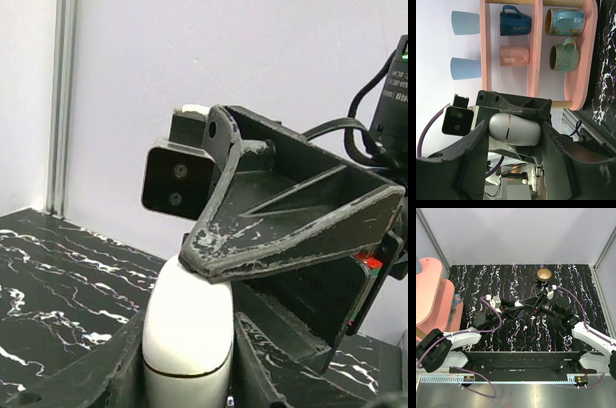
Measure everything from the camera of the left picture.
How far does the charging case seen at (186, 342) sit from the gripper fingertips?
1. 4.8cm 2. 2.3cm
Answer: 1.
